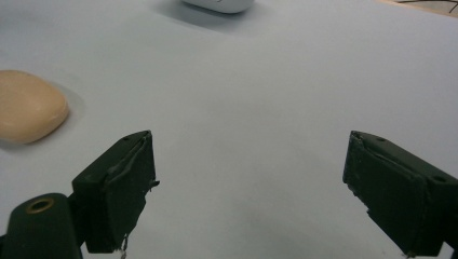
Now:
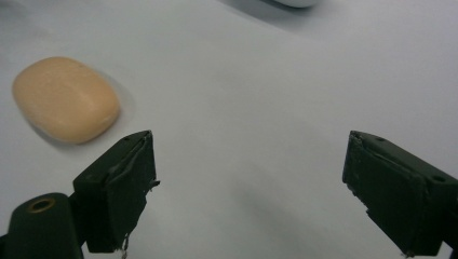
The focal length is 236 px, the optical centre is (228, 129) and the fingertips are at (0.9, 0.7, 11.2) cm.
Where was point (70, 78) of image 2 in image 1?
[17, 85]
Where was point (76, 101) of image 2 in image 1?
[22, 104]
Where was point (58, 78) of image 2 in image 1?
[5, 85]
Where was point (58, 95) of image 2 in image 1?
[4, 100]
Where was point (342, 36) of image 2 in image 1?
[272, 32]
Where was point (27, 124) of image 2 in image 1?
out of view
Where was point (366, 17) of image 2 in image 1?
[293, 16]
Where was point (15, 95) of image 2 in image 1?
out of view
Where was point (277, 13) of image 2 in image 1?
[214, 20]
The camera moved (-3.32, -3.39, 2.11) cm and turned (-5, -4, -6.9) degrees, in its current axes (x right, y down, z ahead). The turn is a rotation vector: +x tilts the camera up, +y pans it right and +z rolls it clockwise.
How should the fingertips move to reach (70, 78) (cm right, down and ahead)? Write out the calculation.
Match in image 1: (17, 85)
Lens distortion: small
Without the rotation = (17, 85) rotated by (5, 4, 6.9) degrees = (48, 43)
Shift in y = 43 - 78 = -35 px
Pixels from centre = 43 - 129 = -86 px
Depth = (focal length · move down - pixels from centre · move ahead) / shift = (236 · (-3.39) - (-86) · 2.11) / (-35) = (-800.04 - (-181.46)) / (-35) = -618.58 / (-35) = 17.7 cm
Right of the camera ≈ -12.0 cm
Down from the camera ≈ -3.9 cm
Offset = (right, down, depth) - fingertips = (-12.0, -3.9, 17.7) - (0.9, 0.7, 11.2) = (-12.9, -4.6, 6.5) cm
Between the fingers? no
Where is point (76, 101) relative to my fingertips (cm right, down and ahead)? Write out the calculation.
Match in image 1: (22, 104)
Lens distortion: small
Without the rotation = (22, 104) rotated by (5, 4, 6.9) degrees = (52, 62)
Shift in y = 62 - 101 = -39 px
Pixels from centre = 62 - 129 = -67 px
Depth = (focal length · move down - pixels from centre · move ahead) / shift = (236 · (-3.39) - (-67) · 2.11) / (-39) = (-800.04 - (-141.37)) / (-39) = -658.67 / (-39) = 16.9 cm
Right of the camera = (x - centre x) · depth / focal length = (76 - 228) · 16.9 / 236 = -10.9 cm
Down from the camera = (y - centre y) · depth / focal length = (101 - 129) · 16.9 / 236 = -2.0 cm
Offset = (right, down, depth) - fingertips = (-10.9, -2.0, 16.9) - (0.9, 0.7, 11.2) = (-11.8, -2.7, 5.7) cm
Between the fingers? no
